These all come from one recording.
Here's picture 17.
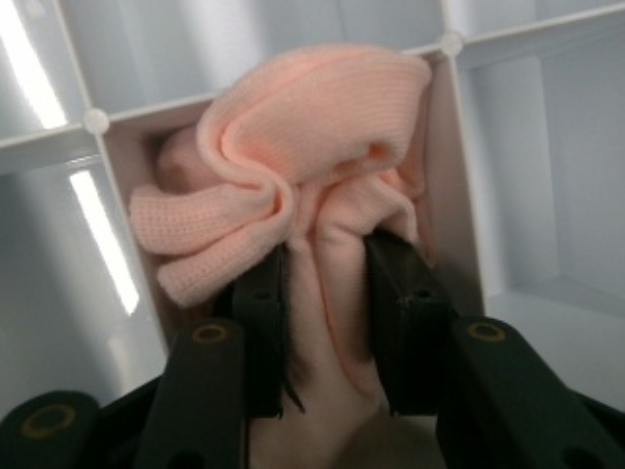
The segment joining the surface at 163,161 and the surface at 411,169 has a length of 0.046 m.
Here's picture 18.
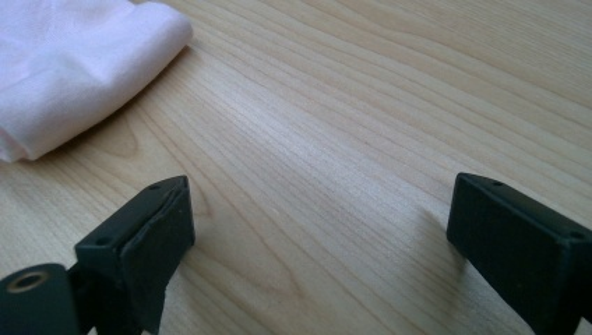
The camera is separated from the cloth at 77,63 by 0.110 m.
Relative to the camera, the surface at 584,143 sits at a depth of 0.119 m.
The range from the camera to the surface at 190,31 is 0.135 m.
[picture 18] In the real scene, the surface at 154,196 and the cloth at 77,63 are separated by 0.074 m, point to point.
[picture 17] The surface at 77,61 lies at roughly 0.106 m from the camera.
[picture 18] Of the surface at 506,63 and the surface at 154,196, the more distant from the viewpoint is the surface at 506,63.
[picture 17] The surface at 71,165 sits 0.110 m from the camera.
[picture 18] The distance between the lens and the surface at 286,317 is 0.091 m.
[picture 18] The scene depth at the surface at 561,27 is 0.151 m.
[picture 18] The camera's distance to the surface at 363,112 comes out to 0.126 m.
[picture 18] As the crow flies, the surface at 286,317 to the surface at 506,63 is 0.145 m.
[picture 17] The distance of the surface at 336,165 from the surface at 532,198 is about 0.099 m.
